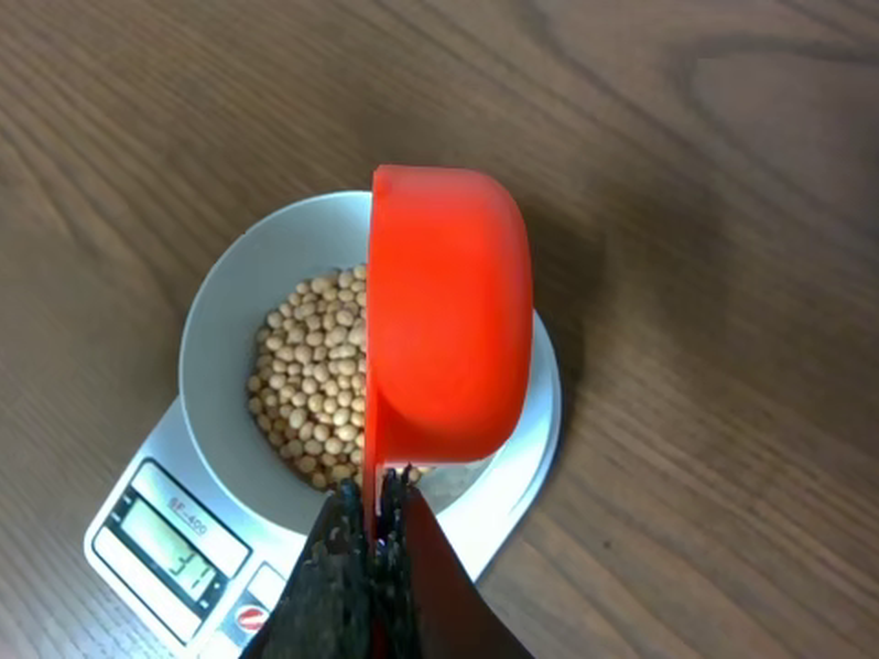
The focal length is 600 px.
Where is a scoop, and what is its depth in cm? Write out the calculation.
Location: (449, 290)
Edges: (369, 348), (530, 351)
Size in the image = sqrt((530 - 369)^2 + (351 - 348)^2) = 161 px
Real size: about 2.6 cm
Distance = focal length * real size / size in the image = 600 * 2.6 / 161 = 9.7 cm
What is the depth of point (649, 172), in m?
0.272
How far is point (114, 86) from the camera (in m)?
0.350
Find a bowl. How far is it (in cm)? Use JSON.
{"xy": [308, 240], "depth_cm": 22.8}
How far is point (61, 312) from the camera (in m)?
0.327
